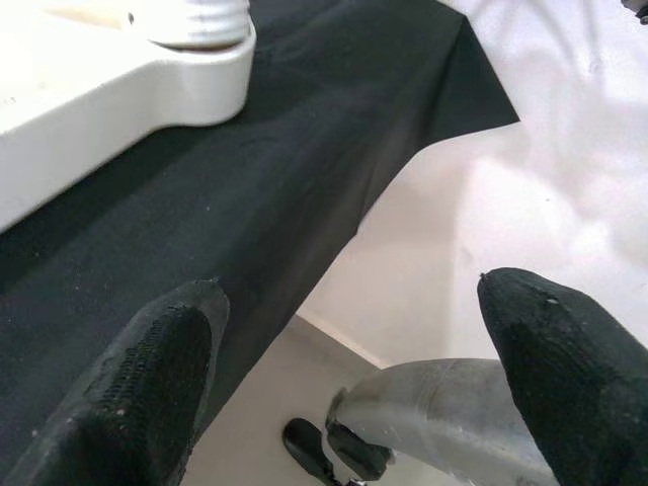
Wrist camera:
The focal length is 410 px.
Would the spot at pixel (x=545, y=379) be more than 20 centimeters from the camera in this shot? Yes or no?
No
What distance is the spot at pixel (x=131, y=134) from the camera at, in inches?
8.0 inches
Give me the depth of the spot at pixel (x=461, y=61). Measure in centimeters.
40.6 centimeters
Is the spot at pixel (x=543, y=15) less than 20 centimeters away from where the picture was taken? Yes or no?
No
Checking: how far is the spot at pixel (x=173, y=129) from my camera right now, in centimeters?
23.6 centimeters
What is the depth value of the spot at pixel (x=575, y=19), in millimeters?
340 millimeters
